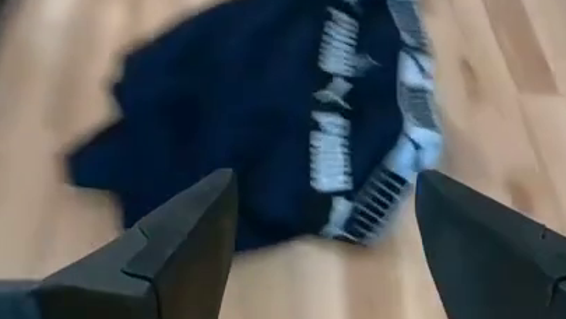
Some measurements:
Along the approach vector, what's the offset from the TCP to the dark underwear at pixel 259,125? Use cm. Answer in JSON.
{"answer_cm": 25.2}
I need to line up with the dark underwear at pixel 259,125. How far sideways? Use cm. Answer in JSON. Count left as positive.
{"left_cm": 3.7}
